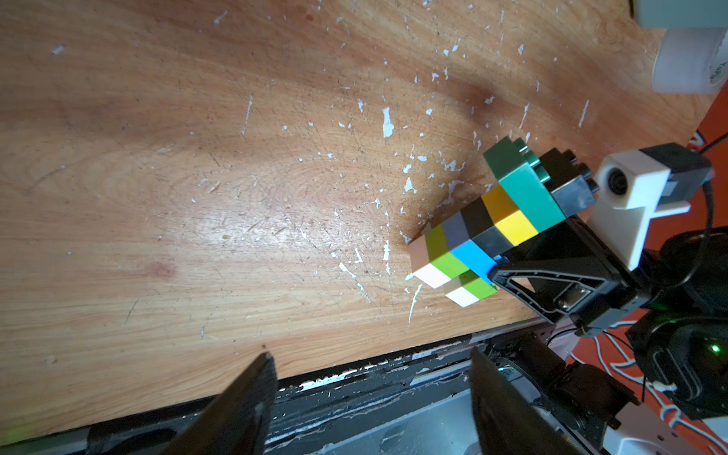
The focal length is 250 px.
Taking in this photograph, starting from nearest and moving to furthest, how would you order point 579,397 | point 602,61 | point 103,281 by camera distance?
point 103,281, point 602,61, point 579,397

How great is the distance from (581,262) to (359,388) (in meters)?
0.259

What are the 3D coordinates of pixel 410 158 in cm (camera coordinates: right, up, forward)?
(3.4, 4.7, 20.7)

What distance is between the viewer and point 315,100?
160 millimetres

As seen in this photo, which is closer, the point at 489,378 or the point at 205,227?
the point at 489,378

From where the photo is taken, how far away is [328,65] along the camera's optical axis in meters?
0.155

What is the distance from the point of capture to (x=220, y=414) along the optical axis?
6.6cm

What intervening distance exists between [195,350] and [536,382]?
1.620ft

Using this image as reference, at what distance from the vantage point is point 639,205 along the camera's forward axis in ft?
0.558

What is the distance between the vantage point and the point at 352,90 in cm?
16.7

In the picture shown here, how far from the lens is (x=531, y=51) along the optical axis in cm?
21.9

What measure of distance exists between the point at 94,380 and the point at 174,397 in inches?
2.04

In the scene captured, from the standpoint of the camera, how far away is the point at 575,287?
0.211m

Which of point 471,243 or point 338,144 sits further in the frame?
point 471,243

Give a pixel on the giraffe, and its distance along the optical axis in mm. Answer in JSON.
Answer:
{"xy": [491, 221], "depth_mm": 197}

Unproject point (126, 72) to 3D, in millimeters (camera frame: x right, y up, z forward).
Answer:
(-113, 65, 119)

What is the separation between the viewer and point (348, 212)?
0.663 feet

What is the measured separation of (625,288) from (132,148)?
13.13 inches
